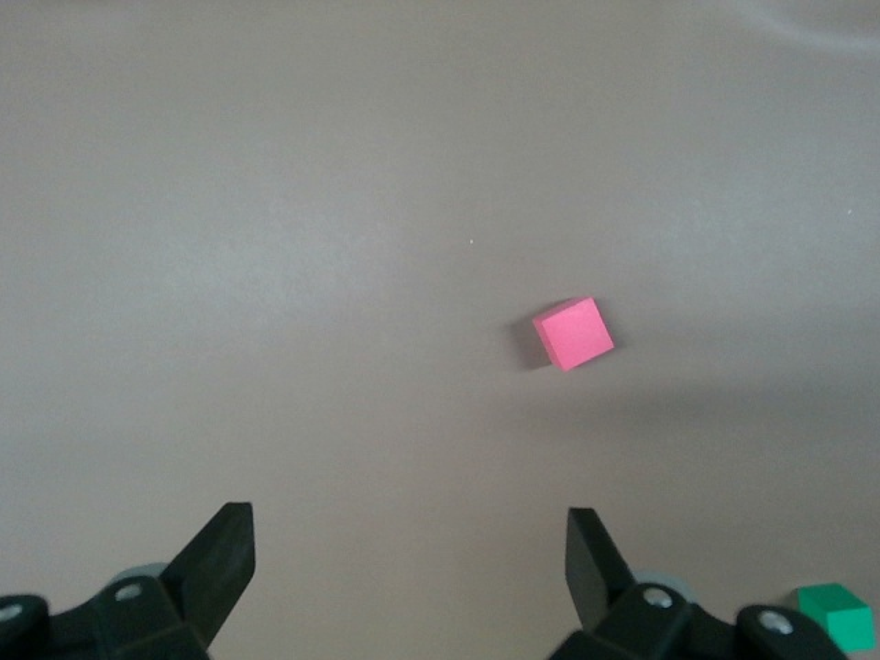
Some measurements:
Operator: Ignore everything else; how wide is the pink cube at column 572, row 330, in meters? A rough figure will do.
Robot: 0.07 meters, roughly.
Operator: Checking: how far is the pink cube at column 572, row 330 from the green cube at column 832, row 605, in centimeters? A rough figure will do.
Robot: ~44 centimeters
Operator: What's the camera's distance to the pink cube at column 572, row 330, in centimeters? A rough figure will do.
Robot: Estimated at 56 centimeters.
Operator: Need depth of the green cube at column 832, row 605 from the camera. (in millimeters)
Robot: The camera is 602 millimeters from the green cube at column 832, row 605.
